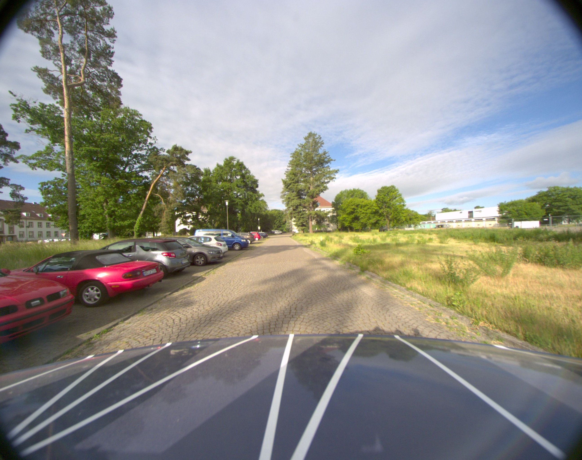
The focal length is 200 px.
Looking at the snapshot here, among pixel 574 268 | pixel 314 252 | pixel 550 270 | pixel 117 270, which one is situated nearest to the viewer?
pixel 117 270

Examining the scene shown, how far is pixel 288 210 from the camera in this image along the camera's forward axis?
65.1 m

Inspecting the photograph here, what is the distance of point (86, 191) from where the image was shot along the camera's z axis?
35.8 m

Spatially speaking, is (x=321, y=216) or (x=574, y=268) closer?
(x=574, y=268)

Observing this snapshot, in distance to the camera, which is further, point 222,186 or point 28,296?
point 222,186

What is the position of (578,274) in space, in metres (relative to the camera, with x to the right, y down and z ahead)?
(8.31, 1.22, 5.93)

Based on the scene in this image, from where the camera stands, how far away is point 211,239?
1314 cm

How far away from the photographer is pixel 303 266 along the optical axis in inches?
375

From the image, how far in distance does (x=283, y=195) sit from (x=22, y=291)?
60684mm

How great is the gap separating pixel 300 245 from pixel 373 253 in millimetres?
11811

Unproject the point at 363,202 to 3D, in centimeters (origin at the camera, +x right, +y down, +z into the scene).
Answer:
(2097, -868, 6040)

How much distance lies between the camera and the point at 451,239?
1942cm

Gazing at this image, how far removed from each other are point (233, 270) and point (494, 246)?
54.6 feet

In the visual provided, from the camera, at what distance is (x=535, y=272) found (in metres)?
6.50

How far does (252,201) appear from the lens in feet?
220

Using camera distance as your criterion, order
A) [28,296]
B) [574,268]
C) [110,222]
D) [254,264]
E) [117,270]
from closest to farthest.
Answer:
[28,296]
[117,270]
[574,268]
[254,264]
[110,222]

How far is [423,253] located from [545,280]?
22.1ft

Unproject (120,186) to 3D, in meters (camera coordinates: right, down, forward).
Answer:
(-32.15, -8.53, 38.30)

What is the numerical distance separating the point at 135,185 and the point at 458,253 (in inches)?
1941

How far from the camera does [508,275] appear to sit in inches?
213

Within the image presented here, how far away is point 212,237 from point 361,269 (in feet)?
33.3

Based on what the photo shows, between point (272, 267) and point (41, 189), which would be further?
point (41, 189)

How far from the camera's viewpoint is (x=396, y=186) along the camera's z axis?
49238 millimetres
